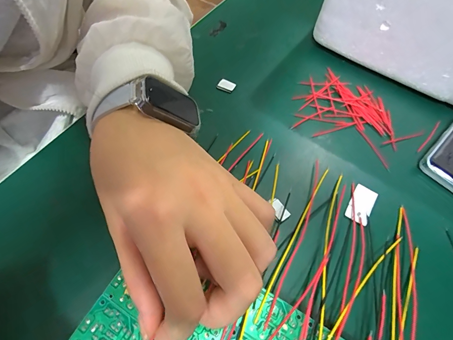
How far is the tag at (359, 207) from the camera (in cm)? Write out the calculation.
Edges: (367, 188), (354, 221)
Real span ≈ 2.6 cm
Apparent span = sqrt((367 - 354)^2 + (221 - 188)^2) = 35 px
Focal length ≈ 290 px
Depth = focal length * real span / apparent span = 290 * 2.6 / 35 = 21.5 cm
